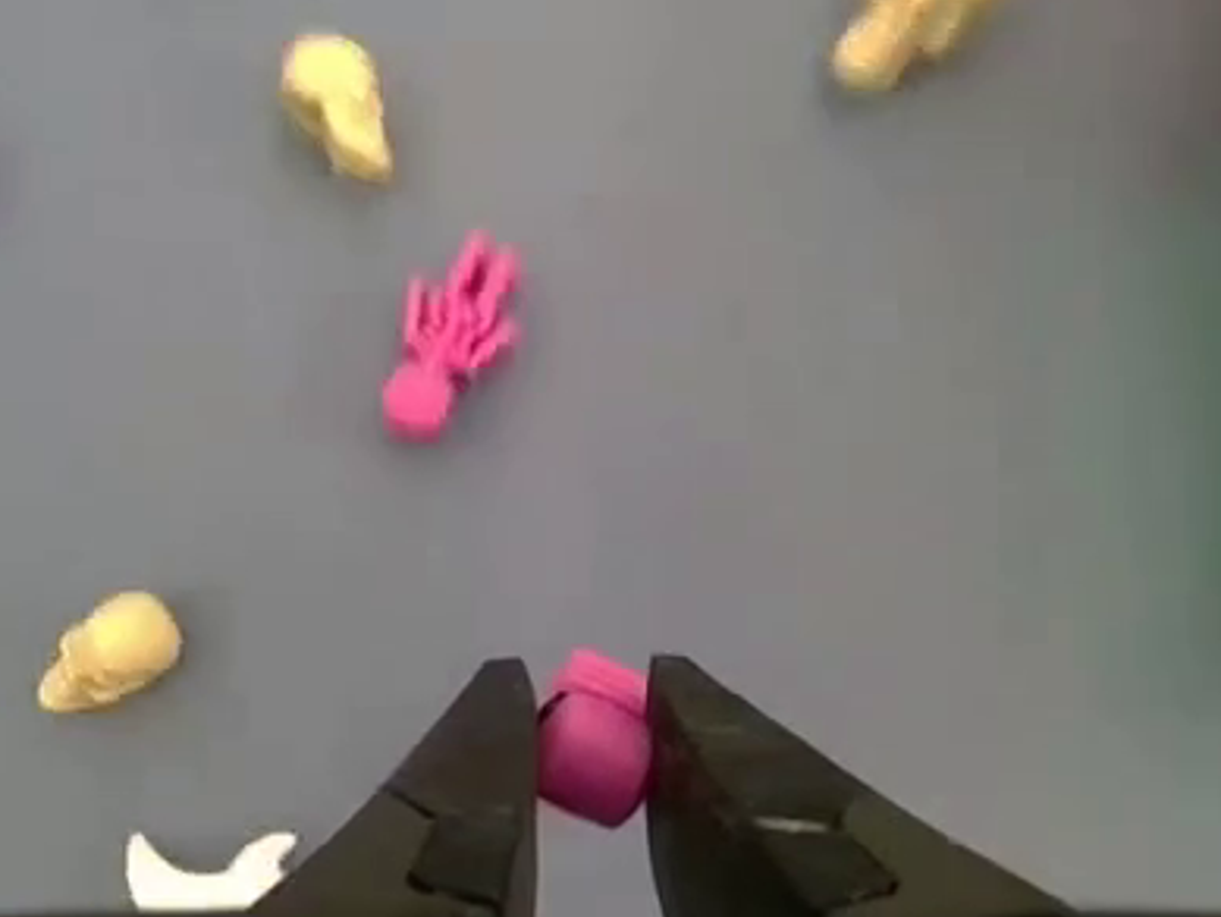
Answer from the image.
Question: What does the cream skull measure lengthwise? Round it.
Answer: 1 inch

Question: what is distance of the small magenta decoration to the camera
Round it.
Answer: 4 inches

Question: Let me know the depth of the cream skull. Round it.
Answer: 6 inches

